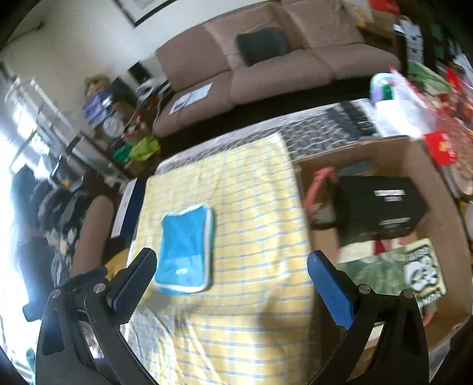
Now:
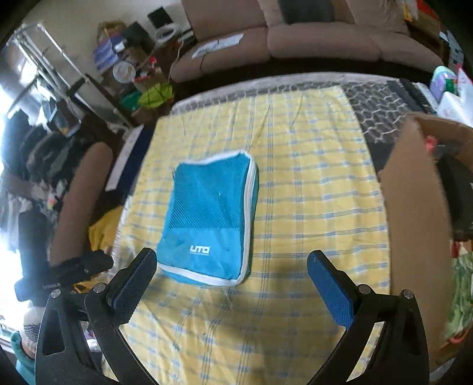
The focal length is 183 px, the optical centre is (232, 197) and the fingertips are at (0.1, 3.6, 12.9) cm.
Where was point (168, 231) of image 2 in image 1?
[161, 262]
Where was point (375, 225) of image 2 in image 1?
[297, 241]
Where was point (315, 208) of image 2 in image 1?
[252, 235]
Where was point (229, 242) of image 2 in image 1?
[197, 264]
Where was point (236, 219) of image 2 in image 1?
[200, 249]
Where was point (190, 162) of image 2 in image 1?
[172, 214]
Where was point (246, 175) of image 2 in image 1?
[205, 221]
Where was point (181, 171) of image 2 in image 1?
[167, 221]
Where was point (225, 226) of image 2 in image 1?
[194, 254]
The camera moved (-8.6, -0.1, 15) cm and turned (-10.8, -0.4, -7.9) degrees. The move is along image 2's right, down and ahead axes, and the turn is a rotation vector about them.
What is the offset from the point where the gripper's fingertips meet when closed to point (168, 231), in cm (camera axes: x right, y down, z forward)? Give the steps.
Same point in image 1: (161, 262)
Lens distortion: too large to triangulate
Depth by eye ≈ 31.5 cm
Right of the camera ≈ -11.7 cm
Down from the camera ≈ 6.3 cm
From the fingertips = (right, down, depth) - fingertips = (-11.7, 6.3, 31.5) - (0.1, 3.6, 12.9) = (-11.8, 2.7, 18.6) cm
Is that point where the fingertips would close? no
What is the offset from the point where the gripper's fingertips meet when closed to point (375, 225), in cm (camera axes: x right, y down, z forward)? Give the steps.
Same point in image 1: (297, 241)
Lens distortion: too large to triangulate
Depth by eye ≈ 20.4 cm
Right of the camera ≈ 20.8 cm
Down from the camera ≈ 4.1 cm
From the fingertips = (right, down, depth) - fingertips = (20.8, 4.1, 20.4) - (0.1, 3.6, 12.9) = (20.7, 0.5, 7.5) cm
Is that point where the fingertips would close? no
